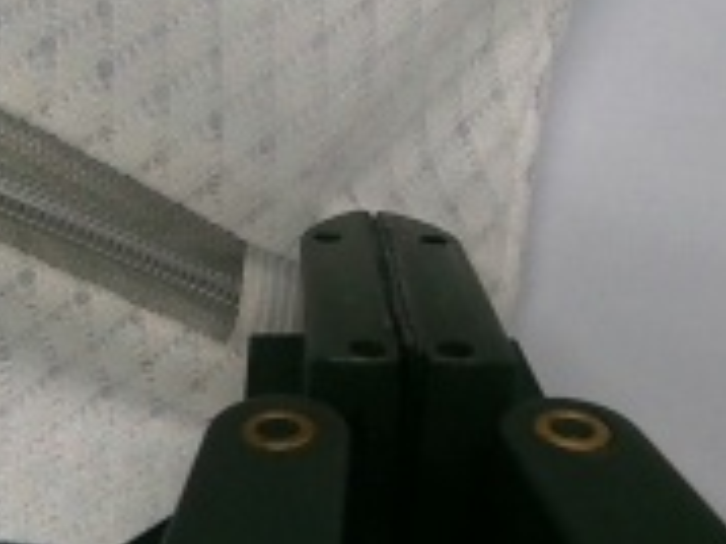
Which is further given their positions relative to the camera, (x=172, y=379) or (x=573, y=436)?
(x=172, y=379)

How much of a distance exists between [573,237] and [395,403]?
5.8cm

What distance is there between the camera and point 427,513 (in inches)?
2.89

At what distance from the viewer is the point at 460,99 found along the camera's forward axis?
10.9 cm

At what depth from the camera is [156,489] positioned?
92mm

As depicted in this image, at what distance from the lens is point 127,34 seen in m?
0.118

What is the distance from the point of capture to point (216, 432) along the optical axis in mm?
65

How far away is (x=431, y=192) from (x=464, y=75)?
0.017 m

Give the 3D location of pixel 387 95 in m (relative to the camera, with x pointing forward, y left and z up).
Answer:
(0.105, -0.003, 0.021)

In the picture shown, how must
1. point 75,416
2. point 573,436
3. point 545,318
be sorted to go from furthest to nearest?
point 545,318 > point 75,416 > point 573,436

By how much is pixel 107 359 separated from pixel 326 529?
5.0 centimetres

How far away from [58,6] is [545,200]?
0.071m

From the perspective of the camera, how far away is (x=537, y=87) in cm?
11.6

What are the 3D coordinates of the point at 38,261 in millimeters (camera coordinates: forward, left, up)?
(97, 37, 1)

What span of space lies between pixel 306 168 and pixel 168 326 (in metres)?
0.024

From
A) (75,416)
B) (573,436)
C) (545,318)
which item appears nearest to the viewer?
(573,436)

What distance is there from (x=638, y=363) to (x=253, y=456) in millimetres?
67

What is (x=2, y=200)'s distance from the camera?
0.097m

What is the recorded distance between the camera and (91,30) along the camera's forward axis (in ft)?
0.383

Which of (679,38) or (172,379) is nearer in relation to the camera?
(172,379)

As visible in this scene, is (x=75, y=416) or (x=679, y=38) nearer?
(x=75, y=416)

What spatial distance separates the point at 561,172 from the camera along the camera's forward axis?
4.92 inches

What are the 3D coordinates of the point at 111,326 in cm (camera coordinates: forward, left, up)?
(9.7, 2.8, -0.6)
